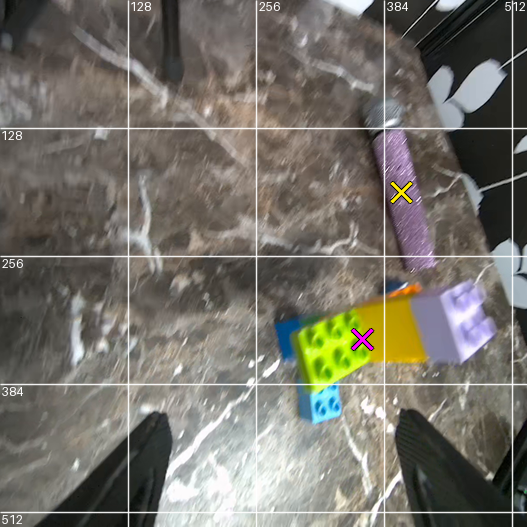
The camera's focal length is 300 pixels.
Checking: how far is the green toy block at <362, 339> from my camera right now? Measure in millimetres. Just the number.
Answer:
183
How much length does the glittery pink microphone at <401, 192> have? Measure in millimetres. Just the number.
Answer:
226
